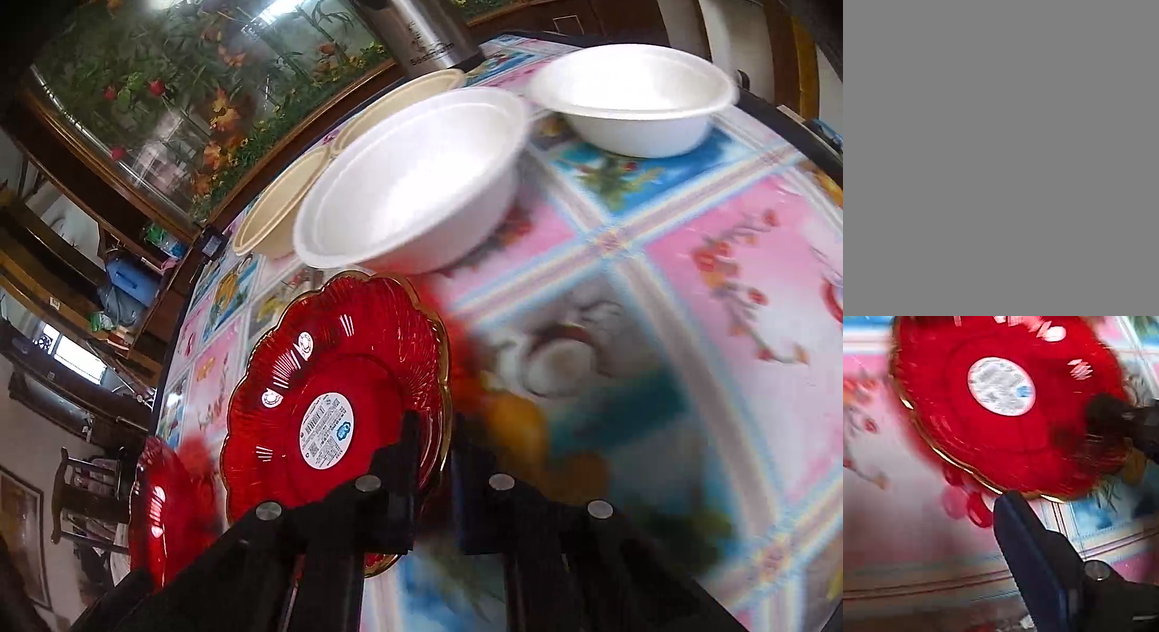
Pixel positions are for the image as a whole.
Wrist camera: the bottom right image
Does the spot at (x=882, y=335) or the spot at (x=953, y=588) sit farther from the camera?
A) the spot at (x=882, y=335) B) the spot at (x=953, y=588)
A
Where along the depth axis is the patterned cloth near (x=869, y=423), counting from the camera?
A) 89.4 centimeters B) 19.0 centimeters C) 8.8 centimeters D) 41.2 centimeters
B
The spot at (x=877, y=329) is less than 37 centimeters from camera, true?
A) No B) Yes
B
